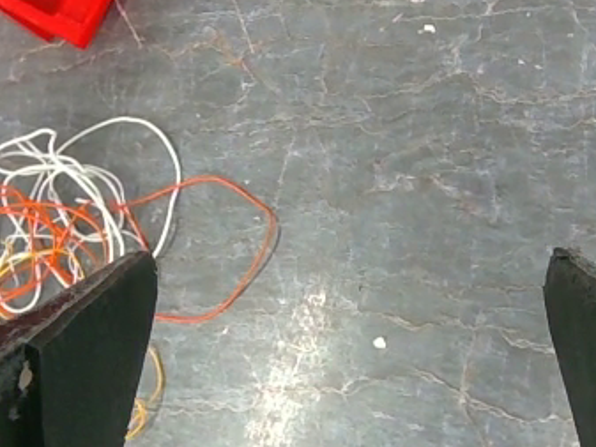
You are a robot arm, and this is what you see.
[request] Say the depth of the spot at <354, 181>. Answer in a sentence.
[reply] It's roughly 43.5 centimetres from the lens.
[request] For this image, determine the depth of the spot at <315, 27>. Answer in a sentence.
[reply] I'd estimate 46.6 centimetres.
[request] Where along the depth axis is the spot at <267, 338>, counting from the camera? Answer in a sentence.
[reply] That's 43.2 centimetres.
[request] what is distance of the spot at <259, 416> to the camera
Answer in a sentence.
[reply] It's about 42.4 centimetres away.
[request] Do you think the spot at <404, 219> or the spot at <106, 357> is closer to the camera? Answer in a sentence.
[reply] The spot at <106, 357> sits closer.
